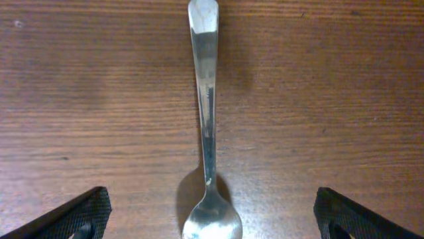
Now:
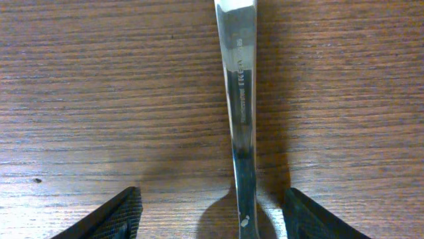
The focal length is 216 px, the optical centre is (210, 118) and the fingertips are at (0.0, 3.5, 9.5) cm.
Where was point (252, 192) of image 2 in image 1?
[213, 162]
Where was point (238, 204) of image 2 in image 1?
[205, 171]
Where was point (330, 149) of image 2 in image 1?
[262, 138]
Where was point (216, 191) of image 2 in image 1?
[190, 165]
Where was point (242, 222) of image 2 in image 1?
[207, 182]
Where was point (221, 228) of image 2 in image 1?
[194, 190]
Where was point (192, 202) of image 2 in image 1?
[174, 173]
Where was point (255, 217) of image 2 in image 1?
[215, 179]
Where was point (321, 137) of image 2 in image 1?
[257, 130]
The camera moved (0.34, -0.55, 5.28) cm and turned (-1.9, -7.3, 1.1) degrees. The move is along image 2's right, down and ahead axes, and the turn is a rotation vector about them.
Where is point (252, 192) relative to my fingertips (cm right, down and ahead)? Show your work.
In image 1: (213, 162)
Lens distortion: small
Without the rotation = (213, 162) rotated by (1.9, 7.3, -1.1) degrees = (241, 155)
Shift in y = 155 - 192 = -37 px
Pixels from centre = 155 - 118 = 37 px
Depth = (focal length · move down - pixels from centre · move ahead) / shift = (216 · (-0.55) - 37 · 5.28) / (-37) = (-118.8 - 195.36) / (-37) = -314.16 / (-37) = 8.5 cm
Right of the camera = (x - centre x) · depth / focal length = (252 - 210) · 8.5 / 216 = 1.7 cm
Down from the camera = (y - centre y) · depth / focal length = (192 - 118) · 8.5 / 216 = 2.9 cm
Offset = (right, down, depth) - fingertips = (1.7, 2.9, 8.5) - (0.0, 3.5, 9.5) = (1.7, -0.6, -1.0) cm
Is that point where the fingertips would close? yes
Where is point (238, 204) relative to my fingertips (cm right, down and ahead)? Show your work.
In image 1: (205, 171)
Lens distortion: small
Without the rotation = (205, 171) rotated by (1.9, 7.3, -1.1) degrees = (233, 164)
Shift in y = 164 - 204 = -40 px
Pixels from centre = 164 - 118 = 46 px
Depth = (focal length · move down - pixels from centre · move ahead) / shift = (216 · (-0.55) - 46 · 5.28) / (-40) = (-118.8 - 242.88) / (-40) = -361.68 / (-40) = 9.0 cm
Right of the camera = (x - centre x) · depth / focal length = (238 - 210) · 9.0 / 216 = 1.2 cm
Down from the camera = (y - centre y) · depth / focal length = (204 - 118) · 9.0 / 216 = 3.6 cm
Offset = (right, down, depth) - fingertips = (1.2, 3.6, 9.0) - (0.0, 3.5, 9.5) = (1.2, 0.1, -0.5) cm
Is that point where the fingertips would close? yes
